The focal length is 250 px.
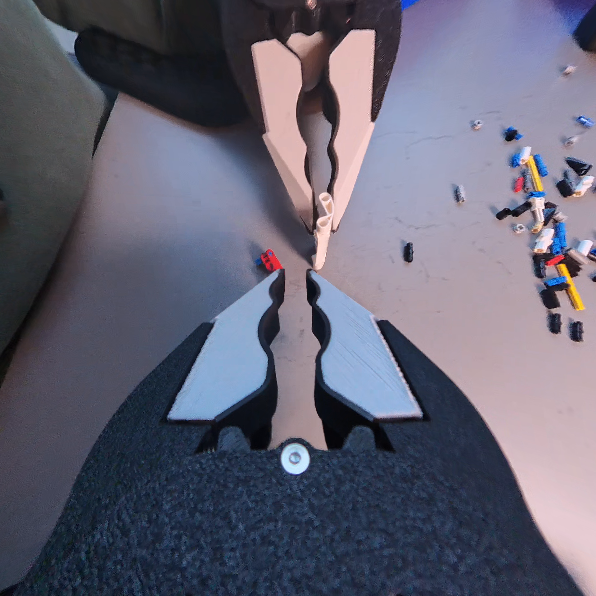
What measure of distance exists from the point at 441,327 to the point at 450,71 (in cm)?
28.6

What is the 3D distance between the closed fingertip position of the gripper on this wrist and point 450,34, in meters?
0.37

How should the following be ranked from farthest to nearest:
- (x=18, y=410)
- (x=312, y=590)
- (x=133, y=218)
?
(x=133, y=218) → (x=18, y=410) → (x=312, y=590)

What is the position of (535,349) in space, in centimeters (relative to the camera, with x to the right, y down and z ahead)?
(18.3, 3.9, 19.2)

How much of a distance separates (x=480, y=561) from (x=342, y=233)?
19.5 centimetres

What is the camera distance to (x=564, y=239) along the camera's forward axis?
0.21m

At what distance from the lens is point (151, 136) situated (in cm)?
22.2

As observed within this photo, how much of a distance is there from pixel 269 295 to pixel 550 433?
22.2 centimetres

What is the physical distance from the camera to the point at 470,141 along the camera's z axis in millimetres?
246

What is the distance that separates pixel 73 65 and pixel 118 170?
0.07m

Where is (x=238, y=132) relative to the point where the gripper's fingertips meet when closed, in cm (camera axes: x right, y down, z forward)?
(-5.4, -13.8, 7.8)

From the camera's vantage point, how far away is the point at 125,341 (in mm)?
173

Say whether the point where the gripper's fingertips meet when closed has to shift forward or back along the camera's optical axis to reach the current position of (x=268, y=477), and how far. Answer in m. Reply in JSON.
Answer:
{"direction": "back", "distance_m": 0.104}

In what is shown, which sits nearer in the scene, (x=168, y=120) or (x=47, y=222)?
(x=47, y=222)

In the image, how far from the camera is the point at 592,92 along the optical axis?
10.94 inches

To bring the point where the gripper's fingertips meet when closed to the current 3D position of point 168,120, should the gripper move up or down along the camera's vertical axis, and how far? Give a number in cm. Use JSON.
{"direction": "up", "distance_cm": 14.7}

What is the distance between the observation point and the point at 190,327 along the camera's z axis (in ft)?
0.59

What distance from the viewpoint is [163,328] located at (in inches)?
6.98

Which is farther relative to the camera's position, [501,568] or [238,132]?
[238,132]

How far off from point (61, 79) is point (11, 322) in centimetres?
17.0

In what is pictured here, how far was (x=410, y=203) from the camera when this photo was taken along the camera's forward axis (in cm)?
22.2

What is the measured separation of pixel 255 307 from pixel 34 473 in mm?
177

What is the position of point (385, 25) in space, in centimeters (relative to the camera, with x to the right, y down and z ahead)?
(4.6, -14.2, 13.1)

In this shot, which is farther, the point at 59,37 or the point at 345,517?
the point at 59,37

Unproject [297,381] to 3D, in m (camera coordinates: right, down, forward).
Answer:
(0.000, 0.058, 0.174)

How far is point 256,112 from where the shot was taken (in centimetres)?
14.2

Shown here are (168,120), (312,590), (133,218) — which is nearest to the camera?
(312,590)
